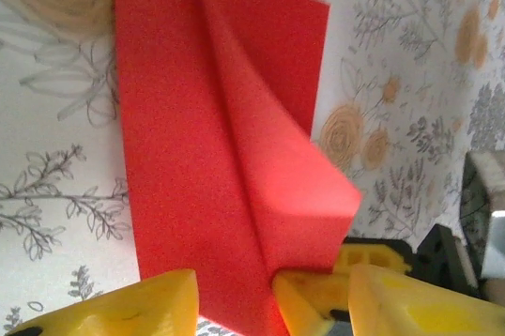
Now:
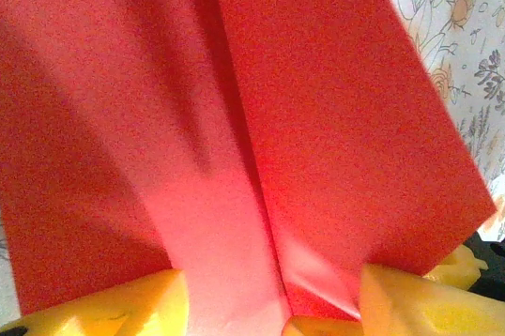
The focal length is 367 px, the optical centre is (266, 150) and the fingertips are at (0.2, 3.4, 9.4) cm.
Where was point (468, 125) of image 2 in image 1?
[407, 171]
